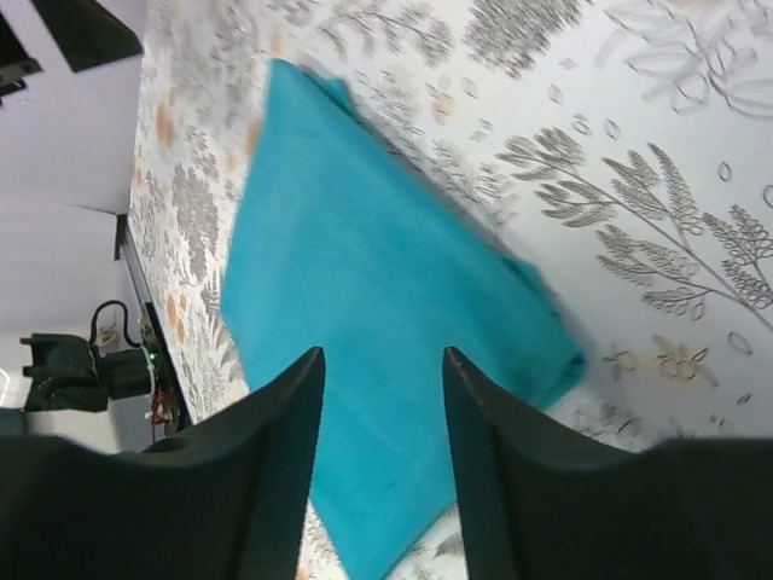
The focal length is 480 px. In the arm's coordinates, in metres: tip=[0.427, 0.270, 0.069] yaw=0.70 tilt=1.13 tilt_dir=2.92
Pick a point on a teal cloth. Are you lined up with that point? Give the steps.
Teal cloth: at (350, 262)
Where the gripper would land, going straight down: (469, 343)
Error right in the picture ≈ -0.070 m
Error up in the picture ≈ 0.029 m
Picture right, in the arm's axes = (cos(yaw), sin(yaw)) = (cos(0.70), sin(0.70)) = (0.765, 0.644)
Picture up, in the arm's axes = (-sin(yaw), cos(yaw)) = (-0.644, 0.765)
Move = error right * picture right + error up * picture up = -0.070 * (0.765, 0.644) + 0.029 * (-0.644, 0.765) = (-0.072, -0.023) m
Target = tip + move = (0.427, 0.270) + (-0.072, -0.023) = (0.355, 0.247) m
Length of the move = sqrt((-0.072)^2 + (-0.023)^2) = 0.076 m
Lined up (within 0.02 m)? 0.076 >= 0.02, so no
